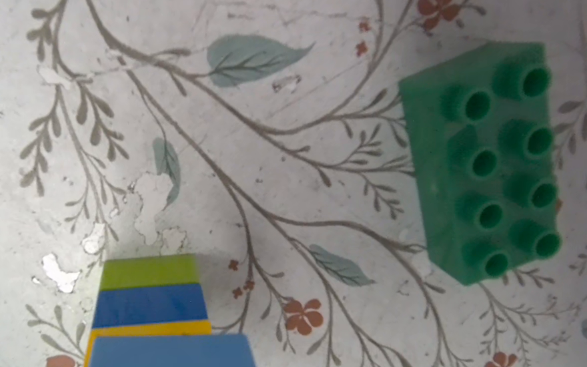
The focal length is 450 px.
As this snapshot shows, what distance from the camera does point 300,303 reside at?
0.560 ft

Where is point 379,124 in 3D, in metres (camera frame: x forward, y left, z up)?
(0.162, -0.025, 0.017)

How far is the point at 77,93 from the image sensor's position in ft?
0.416

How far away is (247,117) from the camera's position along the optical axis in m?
0.147

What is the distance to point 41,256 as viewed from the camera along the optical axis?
0.135 metres

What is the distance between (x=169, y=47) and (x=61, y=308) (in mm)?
91

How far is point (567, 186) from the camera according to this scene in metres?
0.192

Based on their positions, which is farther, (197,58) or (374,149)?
(374,149)

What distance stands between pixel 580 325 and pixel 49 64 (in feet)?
0.727

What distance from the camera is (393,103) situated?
0.530 ft

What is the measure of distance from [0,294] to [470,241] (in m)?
0.156

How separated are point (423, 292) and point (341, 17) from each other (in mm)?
99

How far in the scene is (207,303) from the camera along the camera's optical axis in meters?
0.159

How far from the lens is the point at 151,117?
13.6 centimetres

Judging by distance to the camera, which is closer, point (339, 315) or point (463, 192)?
point (463, 192)

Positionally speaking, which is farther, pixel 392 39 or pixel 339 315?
pixel 339 315

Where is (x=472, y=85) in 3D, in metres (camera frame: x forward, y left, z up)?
(0.142, -0.046, 0.024)

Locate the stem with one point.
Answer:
(150,301)
